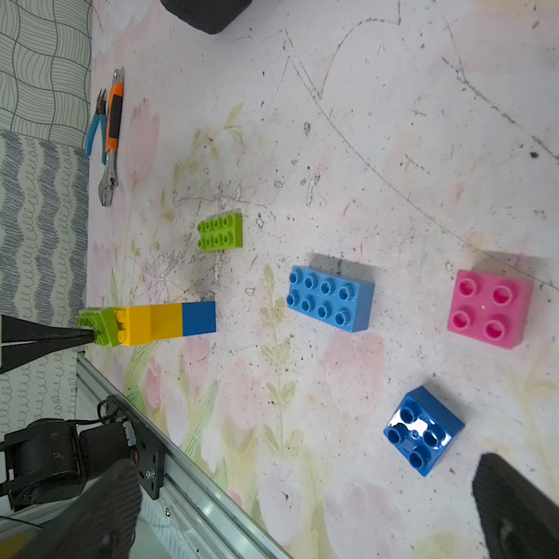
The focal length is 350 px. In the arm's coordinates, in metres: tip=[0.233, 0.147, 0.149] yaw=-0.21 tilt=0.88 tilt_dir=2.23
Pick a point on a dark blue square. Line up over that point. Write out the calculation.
Dark blue square: at (423, 429)
Spot straight below the gripper: (472, 386)
Error right in the picture ≈ -0.022 m
Error up in the picture ≈ -0.023 m
Picture right, in the arm's axes = (cos(yaw), sin(yaw)) = (cos(-0.21), sin(-0.21)) = (0.978, -0.208)
Picture up, in the arm's axes = (-sin(yaw), cos(yaw)) = (0.208, 0.978)
Move = error right × picture right + error up × picture up = -0.022 × (0.978, -0.208) + (-0.023) × (0.208, 0.978) = (-0.026, -0.018) m
Goal = tip + move = (0.233, 0.147) + (-0.026, -0.018) = (0.207, 0.129) m
Distance to move = √((-0.026)² + (-0.018)²) = 0.032 m
Lined up to begin with (within 0.02 m)? 0.032 ≥ 0.02, so no
